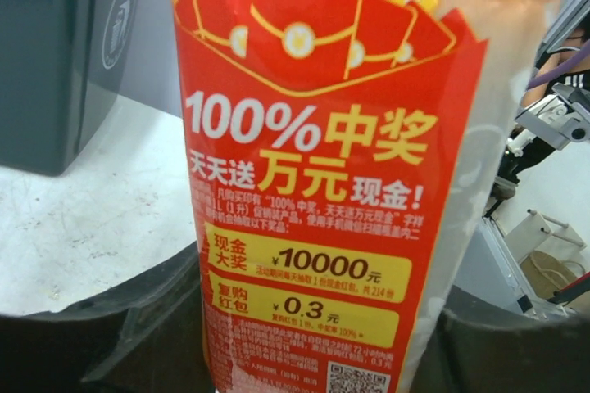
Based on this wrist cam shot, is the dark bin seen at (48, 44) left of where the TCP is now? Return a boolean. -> True
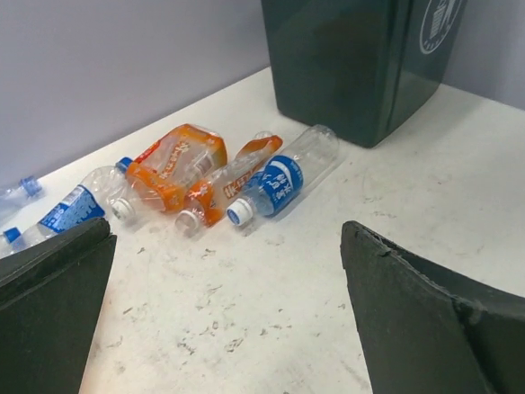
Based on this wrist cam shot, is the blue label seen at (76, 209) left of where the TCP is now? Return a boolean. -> True
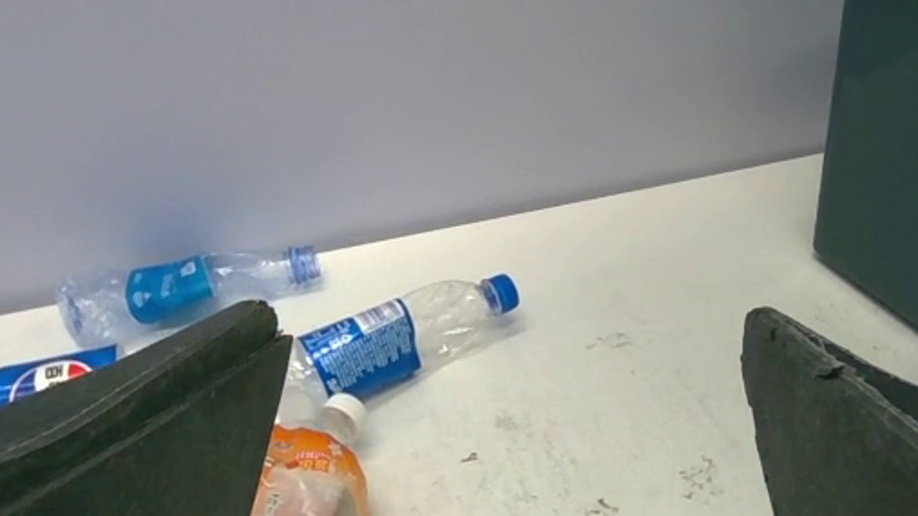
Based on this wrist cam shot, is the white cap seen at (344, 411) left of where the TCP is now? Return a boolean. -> True
